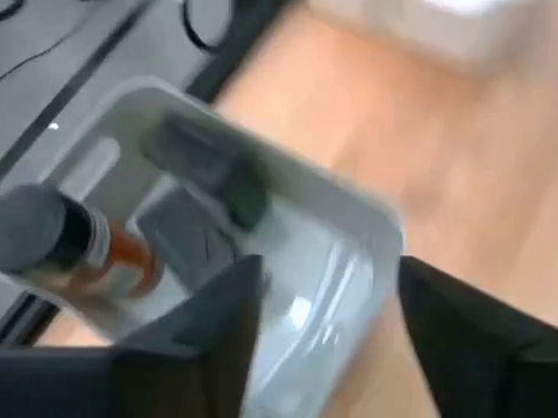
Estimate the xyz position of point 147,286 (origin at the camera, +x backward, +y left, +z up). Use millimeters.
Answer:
(-253, 87, -51)

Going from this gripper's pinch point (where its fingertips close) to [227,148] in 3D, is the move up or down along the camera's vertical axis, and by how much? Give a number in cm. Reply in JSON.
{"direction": "up", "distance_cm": 5.2}

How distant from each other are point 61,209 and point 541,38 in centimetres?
34.9

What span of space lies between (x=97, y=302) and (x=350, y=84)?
23.8 centimetres

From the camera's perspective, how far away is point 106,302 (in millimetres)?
242

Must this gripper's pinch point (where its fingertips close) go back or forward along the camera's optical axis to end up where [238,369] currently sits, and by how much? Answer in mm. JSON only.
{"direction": "back", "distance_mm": 29}

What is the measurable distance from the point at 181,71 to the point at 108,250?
4.359ft

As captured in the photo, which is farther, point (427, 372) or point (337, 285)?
point (337, 285)

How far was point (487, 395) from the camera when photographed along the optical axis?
0.206 feet

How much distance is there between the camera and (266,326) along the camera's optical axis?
0.807 ft

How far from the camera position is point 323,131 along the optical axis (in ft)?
0.941

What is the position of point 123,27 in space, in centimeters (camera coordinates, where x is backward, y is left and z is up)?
(-152.5, 61.7, 72.5)

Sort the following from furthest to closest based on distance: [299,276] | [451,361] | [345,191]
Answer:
1. [299,276]
2. [345,191]
3. [451,361]

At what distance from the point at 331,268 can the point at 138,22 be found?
5.258 feet

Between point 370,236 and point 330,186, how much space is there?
0.041 m

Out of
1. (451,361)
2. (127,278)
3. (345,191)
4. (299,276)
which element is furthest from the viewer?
(299,276)

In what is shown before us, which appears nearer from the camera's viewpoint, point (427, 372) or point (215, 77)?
point (427, 372)

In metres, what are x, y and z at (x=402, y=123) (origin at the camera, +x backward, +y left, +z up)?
(-0.279, -0.093, 0.064)

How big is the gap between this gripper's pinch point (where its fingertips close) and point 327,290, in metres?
0.142

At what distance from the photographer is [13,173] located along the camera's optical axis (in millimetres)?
1376

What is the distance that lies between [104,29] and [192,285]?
1661mm

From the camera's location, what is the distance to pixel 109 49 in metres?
1.498

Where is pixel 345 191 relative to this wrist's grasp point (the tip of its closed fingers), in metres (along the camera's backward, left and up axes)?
(-0.086, -0.020, 0.029)

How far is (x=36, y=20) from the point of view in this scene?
5.329ft

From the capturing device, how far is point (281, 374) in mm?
235

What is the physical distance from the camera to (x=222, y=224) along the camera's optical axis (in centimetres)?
24.7

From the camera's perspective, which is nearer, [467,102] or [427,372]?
[427,372]
